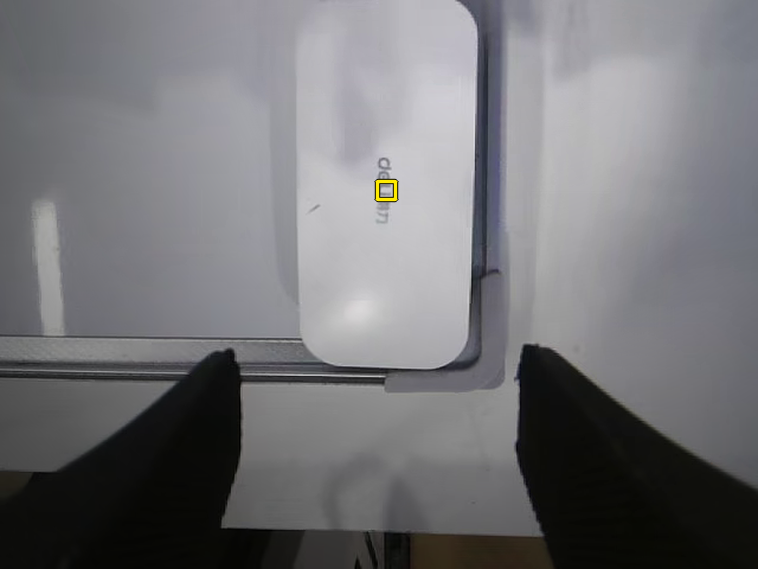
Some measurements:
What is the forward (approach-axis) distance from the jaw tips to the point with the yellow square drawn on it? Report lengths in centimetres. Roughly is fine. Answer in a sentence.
Projected onto the approach axis, the distance from the fingertips to the point with the yellow square drawn on it comes to 9 cm.
